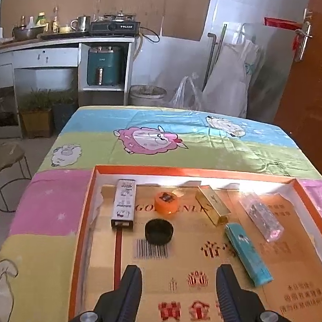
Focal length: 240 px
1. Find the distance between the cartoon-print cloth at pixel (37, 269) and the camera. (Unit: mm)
206
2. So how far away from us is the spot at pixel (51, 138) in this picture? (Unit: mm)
1716
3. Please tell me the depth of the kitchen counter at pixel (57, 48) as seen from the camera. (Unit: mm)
1363
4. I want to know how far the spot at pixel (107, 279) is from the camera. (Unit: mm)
203
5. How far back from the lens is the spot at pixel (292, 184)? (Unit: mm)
339
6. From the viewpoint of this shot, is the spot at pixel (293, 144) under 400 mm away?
No.
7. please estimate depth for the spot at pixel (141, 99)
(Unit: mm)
1746
